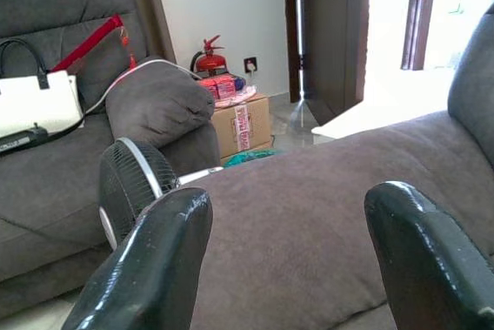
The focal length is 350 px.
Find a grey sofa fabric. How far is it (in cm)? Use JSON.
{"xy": [290, 273], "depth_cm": 42.0}
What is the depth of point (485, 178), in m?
0.546
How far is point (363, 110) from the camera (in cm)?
120.5
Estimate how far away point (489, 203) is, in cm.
53.2
